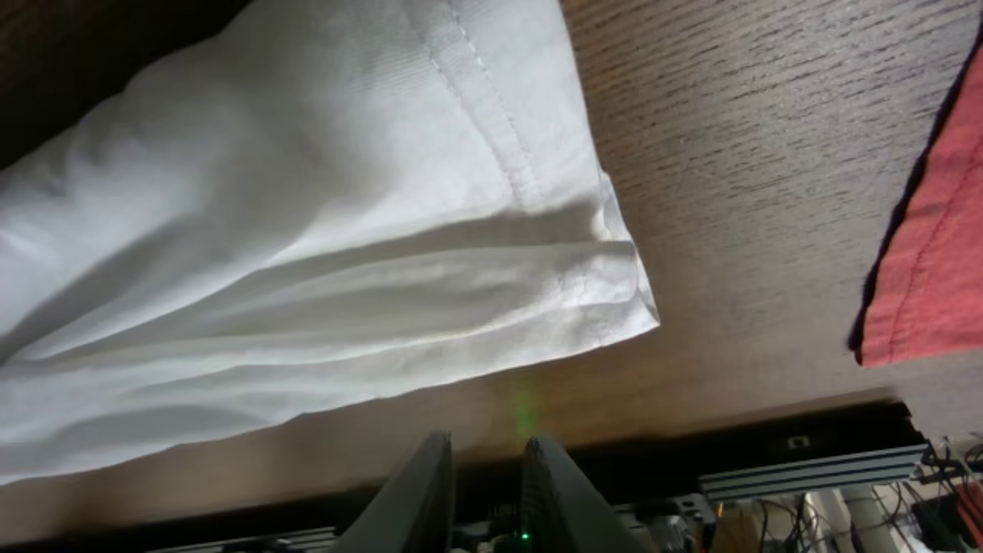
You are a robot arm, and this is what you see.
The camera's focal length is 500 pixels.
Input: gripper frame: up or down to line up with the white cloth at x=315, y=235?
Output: up
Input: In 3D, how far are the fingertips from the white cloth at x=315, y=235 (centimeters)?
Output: 7.3 centimeters
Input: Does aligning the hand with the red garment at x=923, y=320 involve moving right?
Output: yep
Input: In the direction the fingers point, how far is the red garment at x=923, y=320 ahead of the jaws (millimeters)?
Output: 81 millimeters
